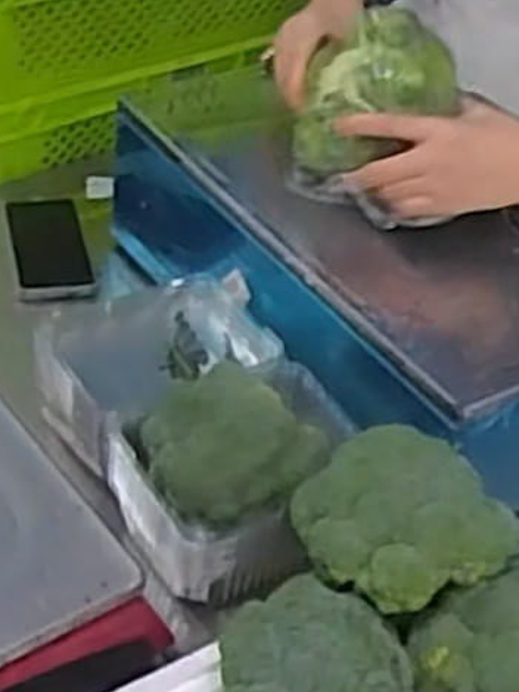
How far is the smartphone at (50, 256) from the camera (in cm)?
112.2
